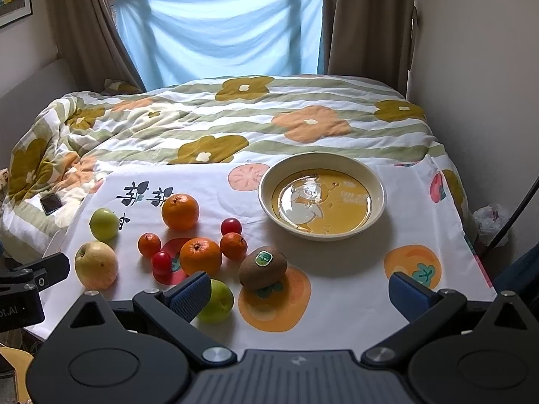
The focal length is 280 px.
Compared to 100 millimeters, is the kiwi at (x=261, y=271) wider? no
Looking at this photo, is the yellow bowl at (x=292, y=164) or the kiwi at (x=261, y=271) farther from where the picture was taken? yellow bowl
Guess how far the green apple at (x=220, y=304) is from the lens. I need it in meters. 0.293
